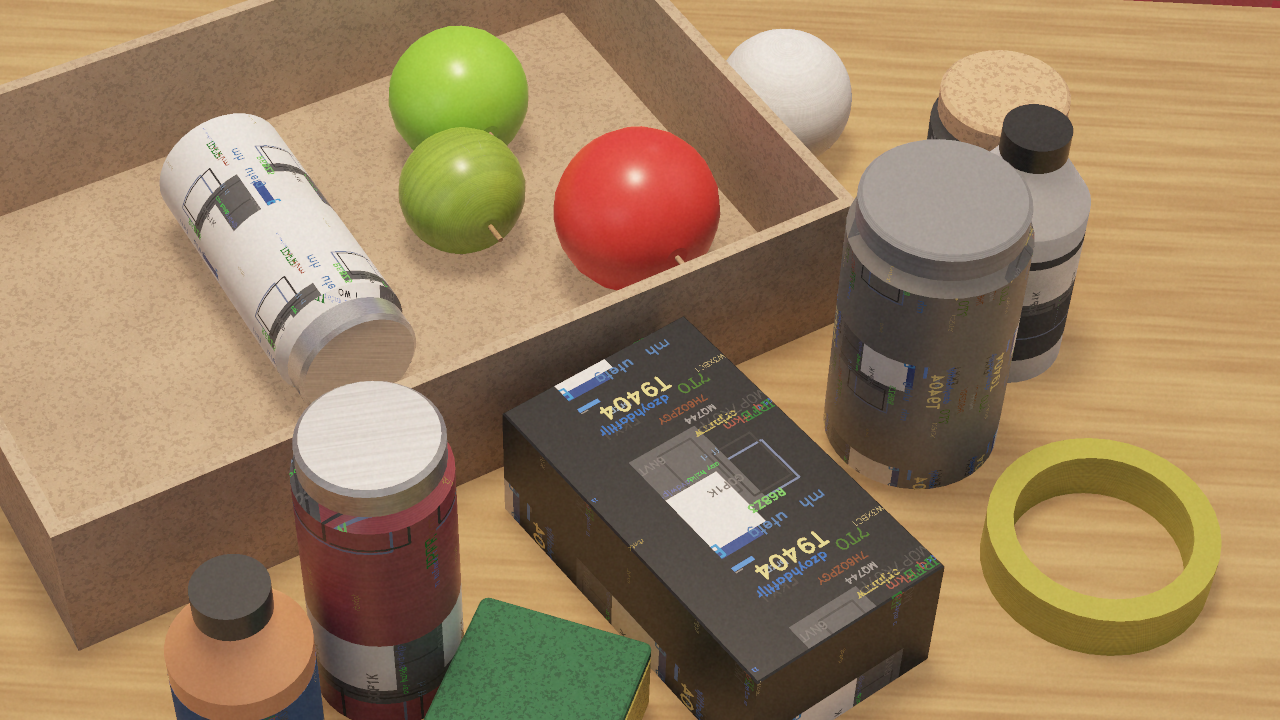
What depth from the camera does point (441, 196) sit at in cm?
112.7

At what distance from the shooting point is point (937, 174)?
1005 mm

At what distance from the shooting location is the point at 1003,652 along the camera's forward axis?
102.3cm

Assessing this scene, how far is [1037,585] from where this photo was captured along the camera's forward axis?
3.336ft

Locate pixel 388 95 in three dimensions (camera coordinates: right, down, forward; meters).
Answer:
(-0.127, -0.133, 1.243)

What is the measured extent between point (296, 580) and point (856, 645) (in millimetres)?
242

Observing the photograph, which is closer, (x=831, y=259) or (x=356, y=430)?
(x=356, y=430)

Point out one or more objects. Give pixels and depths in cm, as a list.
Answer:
- ball (798, 83): 117.1 cm
- jar (927, 312): 99.2 cm

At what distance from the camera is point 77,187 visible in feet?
3.912

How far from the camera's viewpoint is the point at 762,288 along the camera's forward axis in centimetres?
109.9

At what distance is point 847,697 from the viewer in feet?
3.257

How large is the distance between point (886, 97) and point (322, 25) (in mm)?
287

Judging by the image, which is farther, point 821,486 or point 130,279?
point 130,279

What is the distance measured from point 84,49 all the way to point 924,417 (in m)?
0.500

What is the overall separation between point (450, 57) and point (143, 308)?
18.5cm

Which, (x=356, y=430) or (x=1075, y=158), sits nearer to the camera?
(x=356, y=430)

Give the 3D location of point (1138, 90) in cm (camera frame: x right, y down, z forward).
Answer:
(25.6, -13.8, 126.4)

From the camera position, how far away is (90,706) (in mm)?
995
